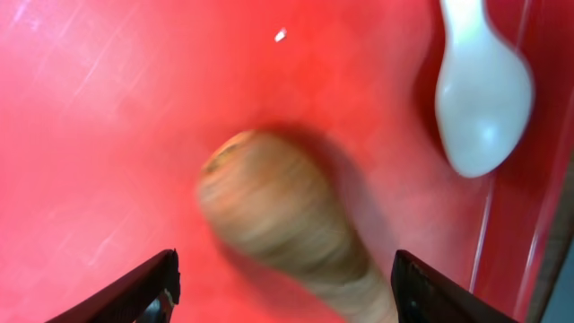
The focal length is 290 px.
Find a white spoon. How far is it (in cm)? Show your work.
Location: (483, 99)
Edge pixels: (436, 88), (533, 88)
Apparent span = 533 - 436 = 97 px
True span ~ 3.6 cm
Depth = focal length * true span / apparent span = 290 * 3.6 / 97 = 10.8 cm
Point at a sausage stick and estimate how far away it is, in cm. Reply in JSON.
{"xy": [287, 234], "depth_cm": 11.1}
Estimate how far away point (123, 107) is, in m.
0.102
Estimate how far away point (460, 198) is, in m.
0.123
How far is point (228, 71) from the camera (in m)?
0.101
